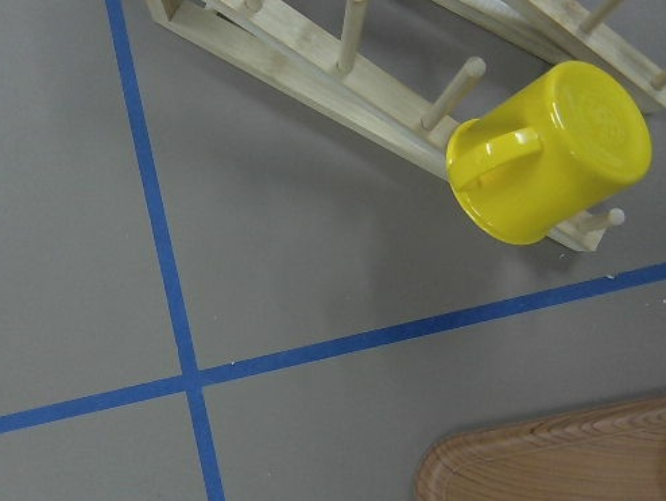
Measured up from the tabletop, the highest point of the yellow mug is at 11.8 cm.
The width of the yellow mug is 6.3 cm.
